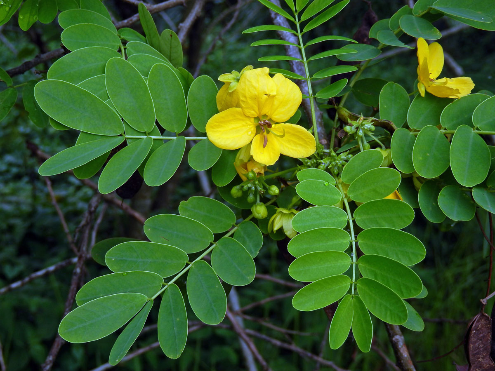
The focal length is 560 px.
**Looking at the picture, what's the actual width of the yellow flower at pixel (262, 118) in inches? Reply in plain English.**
The width of the yellow flower at pixel (262, 118) is 1.6 in.

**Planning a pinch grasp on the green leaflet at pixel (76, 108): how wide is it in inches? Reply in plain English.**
The physical width of the green leaflet at pixel (76, 108) comes out to 0.6 in.

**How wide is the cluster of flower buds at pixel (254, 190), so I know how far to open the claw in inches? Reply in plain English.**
Side to side, the width of the cluster of flower buds at pixel (254, 190) is about 0.7 in.

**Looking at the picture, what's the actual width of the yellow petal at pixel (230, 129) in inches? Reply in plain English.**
The real width of the yellow petal at pixel (230, 129) is roughly 0.6 in.

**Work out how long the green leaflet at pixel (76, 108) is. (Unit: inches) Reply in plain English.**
The object referred to as the green leaflet at pixel (76, 108) is roughly 1.5 in long.

